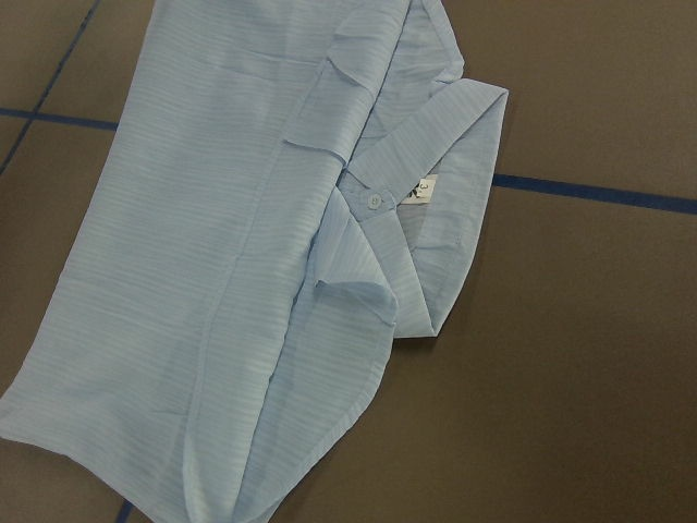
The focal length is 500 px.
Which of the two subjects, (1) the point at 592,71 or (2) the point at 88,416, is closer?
(1) the point at 592,71

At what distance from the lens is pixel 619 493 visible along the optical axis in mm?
271

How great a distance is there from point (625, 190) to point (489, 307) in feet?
0.38

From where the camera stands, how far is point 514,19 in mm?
410

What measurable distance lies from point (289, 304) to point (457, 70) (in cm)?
23.4

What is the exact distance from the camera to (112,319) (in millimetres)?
447

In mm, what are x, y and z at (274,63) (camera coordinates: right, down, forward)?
(-74, -193, 495)

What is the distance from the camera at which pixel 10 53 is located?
70.3 centimetres

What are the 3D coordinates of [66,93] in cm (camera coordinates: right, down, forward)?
(-34.5, -20.3, 61.3)

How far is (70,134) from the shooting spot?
57.8cm

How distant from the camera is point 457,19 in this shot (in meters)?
0.43

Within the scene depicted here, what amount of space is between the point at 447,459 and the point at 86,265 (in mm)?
378

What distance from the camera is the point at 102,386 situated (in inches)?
16.61

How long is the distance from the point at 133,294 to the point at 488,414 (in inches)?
12.52

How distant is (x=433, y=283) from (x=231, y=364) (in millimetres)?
167

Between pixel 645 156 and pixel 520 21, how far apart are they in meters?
0.16

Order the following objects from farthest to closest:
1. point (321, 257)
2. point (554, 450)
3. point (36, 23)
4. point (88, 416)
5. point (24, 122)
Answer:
point (36, 23), point (24, 122), point (88, 416), point (321, 257), point (554, 450)

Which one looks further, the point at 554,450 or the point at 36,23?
the point at 36,23

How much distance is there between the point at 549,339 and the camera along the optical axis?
313 mm

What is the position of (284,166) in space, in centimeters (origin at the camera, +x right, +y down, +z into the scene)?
(-5.6, -8.1, 43.6)

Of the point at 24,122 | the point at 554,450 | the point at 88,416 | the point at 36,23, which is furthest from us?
the point at 36,23

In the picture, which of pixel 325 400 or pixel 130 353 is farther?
pixel 130 353

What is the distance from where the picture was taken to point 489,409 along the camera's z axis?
12.23 inches
